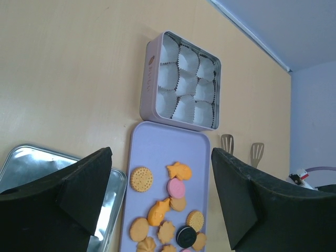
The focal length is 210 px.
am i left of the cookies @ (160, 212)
No

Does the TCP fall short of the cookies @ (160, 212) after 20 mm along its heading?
Yes

